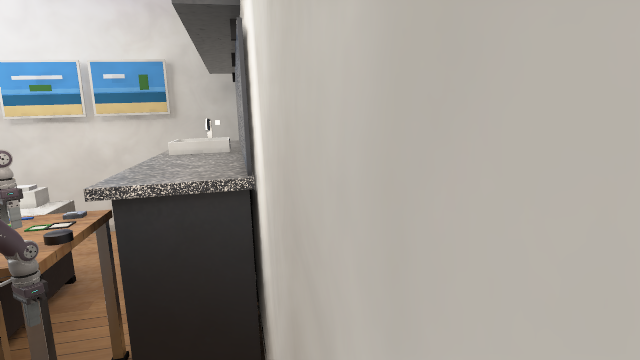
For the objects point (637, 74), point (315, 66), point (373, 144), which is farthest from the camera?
point (315, 66)

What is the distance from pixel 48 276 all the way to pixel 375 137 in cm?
314.4

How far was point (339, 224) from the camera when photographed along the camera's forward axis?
0.29 meters

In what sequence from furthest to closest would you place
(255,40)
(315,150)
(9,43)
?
1. (9,43)
2. (255,40)
3. (315,150)

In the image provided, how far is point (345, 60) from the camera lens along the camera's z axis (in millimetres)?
245

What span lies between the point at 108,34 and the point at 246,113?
3.40m

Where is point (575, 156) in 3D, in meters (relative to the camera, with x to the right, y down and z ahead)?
(0.057, -0.005, 0.084)

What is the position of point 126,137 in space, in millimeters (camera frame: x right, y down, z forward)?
(-2166, -476, 4227)

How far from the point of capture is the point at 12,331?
2.17 m

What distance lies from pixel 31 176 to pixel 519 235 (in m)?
5.09

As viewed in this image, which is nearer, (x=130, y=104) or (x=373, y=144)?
(x=373, y=144)

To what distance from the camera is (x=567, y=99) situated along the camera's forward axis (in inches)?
3.33

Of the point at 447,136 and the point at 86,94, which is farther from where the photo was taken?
the point at 86,94

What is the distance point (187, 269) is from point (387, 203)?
1609 mm

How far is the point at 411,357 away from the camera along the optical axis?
0.18 meters

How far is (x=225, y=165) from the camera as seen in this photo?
2.01 meters

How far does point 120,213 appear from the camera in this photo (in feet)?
5.05

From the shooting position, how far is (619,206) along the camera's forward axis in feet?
0.24

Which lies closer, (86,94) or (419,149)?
(419,149)

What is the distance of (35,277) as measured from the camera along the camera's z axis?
1120 mm

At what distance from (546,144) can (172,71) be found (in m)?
4.63

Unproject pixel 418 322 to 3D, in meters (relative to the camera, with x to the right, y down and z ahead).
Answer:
(0.044, 0.063, 0.167)

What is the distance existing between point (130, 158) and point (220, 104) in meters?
1.18
